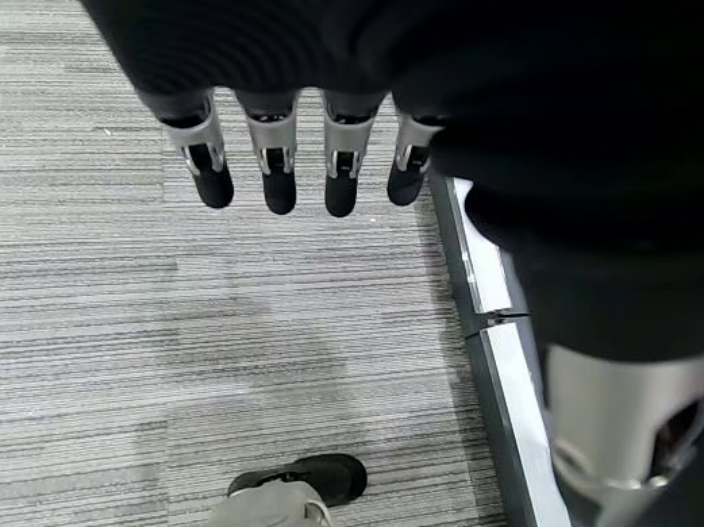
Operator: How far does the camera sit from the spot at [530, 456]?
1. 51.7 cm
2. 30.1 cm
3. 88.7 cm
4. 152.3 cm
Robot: 1.
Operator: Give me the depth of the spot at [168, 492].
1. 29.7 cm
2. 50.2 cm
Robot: 2.
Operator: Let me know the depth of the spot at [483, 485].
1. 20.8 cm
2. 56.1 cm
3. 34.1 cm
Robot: 2.
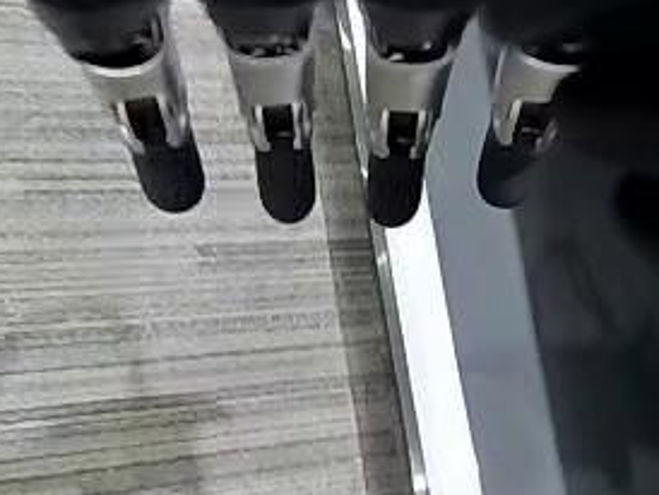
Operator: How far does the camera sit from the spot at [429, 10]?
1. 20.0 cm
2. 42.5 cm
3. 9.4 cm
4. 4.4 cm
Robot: 3.
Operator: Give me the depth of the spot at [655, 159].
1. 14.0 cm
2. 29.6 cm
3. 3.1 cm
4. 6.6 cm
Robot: 4.
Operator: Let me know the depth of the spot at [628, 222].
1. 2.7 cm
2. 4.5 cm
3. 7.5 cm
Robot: 3.
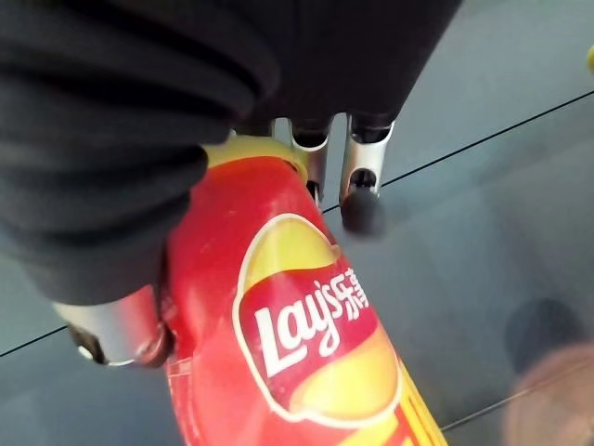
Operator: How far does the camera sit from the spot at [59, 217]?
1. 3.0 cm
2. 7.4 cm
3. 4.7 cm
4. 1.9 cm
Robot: 3.
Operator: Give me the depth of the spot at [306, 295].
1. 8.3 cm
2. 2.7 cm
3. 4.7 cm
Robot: 1.
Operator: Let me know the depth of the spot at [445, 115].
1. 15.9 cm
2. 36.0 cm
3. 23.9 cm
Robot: 3.
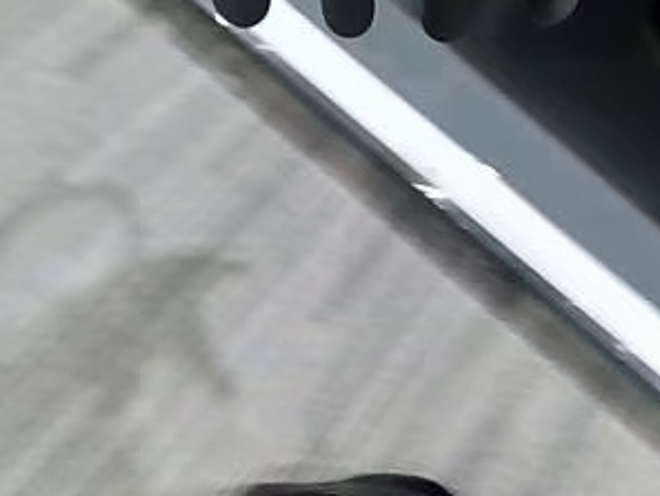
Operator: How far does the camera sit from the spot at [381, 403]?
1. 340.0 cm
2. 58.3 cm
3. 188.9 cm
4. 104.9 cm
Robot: 2.
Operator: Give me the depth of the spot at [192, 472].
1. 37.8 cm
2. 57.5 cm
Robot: 2.
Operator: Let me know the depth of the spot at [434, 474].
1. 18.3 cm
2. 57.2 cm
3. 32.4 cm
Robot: 2.
